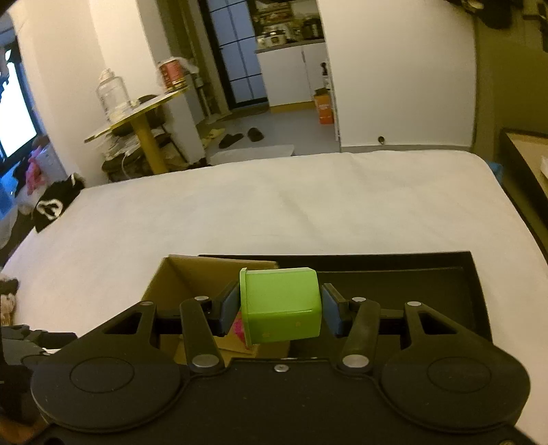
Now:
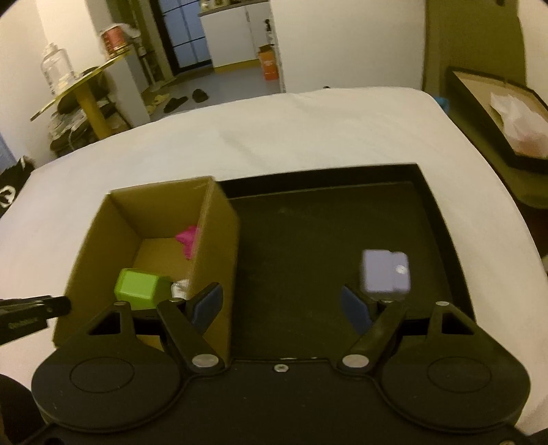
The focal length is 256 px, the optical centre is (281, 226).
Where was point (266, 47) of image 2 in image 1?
[322, 90]
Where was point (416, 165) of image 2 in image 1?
[469, 252]
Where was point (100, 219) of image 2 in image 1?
[151, 279]
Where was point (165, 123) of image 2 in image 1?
[218, 170]
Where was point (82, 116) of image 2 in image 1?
[136, 142]
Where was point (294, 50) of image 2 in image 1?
[350, 97]
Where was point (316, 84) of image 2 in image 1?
[370, 134]
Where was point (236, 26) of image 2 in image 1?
[292, 67]
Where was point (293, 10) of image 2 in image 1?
[349, 56]
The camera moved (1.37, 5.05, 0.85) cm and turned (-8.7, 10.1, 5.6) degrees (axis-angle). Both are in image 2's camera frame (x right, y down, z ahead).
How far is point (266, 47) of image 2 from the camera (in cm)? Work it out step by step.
In image 1: (322, 90)
Lens distortion: too large to triangulate
Estimated depth ≈ 175.4 cm
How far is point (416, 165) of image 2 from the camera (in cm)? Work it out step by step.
In image 1: (469, 252)
Lens distortion: too large to triangulate
Estimated depth ≈ 30.3 cm
